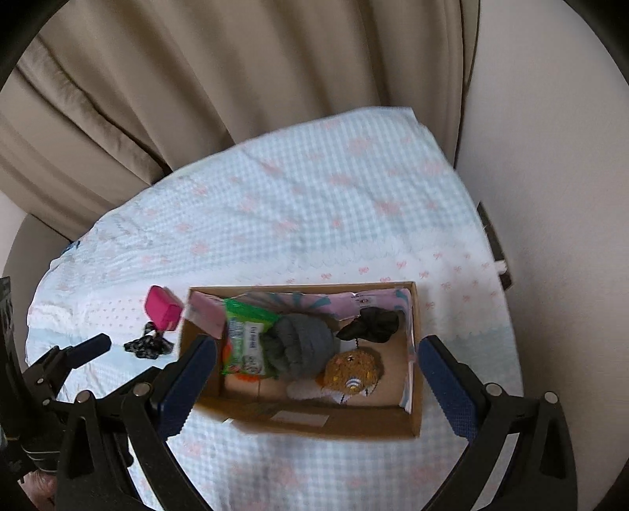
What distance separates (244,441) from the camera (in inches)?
11.88

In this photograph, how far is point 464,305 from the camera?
29.5 cm

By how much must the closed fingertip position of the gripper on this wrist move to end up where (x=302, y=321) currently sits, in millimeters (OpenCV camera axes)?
(-15, 28, 165)

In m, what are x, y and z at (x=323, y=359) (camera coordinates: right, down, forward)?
(0.012, 0.109, 0.278)

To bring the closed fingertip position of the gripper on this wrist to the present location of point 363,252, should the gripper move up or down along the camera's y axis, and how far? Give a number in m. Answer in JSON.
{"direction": "up", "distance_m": 0.063}

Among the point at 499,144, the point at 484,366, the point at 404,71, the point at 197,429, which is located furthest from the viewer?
the point at 404,71

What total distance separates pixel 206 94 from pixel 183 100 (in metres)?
0.081

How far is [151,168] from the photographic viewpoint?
2.259 ft

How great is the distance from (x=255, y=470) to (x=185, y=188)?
0.653 meters

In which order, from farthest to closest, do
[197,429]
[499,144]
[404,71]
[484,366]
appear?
1. [404,71]
2. [499,144]
3. [197,429]
4. [484,366]

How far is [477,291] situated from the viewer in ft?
0.974

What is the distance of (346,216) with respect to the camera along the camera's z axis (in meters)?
0.413

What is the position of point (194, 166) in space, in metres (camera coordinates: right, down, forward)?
(-0.350, -0.300, 0.597)

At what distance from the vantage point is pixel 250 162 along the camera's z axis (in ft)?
1.647

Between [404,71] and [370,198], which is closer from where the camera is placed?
[370,198]

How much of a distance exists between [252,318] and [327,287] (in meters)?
0.100

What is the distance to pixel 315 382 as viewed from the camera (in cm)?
28.8

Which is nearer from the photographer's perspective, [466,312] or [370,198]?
[466,312]

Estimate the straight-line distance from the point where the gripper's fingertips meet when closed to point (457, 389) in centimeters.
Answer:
8.0

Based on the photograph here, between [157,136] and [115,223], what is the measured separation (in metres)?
0.406

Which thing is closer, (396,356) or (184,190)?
(396,356)

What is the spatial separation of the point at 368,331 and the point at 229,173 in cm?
46.5

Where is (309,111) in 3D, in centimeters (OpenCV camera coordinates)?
(-1.2, -44.4, 57.6)

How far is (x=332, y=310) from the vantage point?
0.309 metres

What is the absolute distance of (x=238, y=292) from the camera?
0.995ft

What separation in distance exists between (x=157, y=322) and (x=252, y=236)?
0.270m

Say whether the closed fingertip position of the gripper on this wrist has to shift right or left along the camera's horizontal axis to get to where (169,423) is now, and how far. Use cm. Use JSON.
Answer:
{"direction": "left", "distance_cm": 5.0}
